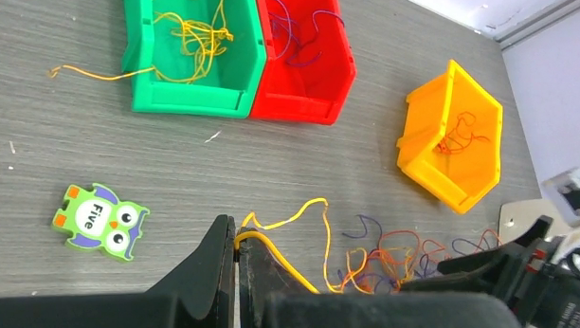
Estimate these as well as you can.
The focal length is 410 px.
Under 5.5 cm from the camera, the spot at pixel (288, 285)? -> no
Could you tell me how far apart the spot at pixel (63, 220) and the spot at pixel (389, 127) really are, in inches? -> 17.8 in
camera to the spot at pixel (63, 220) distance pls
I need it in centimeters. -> 30.0 cm
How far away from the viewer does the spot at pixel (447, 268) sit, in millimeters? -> 465 mm
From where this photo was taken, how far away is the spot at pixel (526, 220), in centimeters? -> 66.6 cm
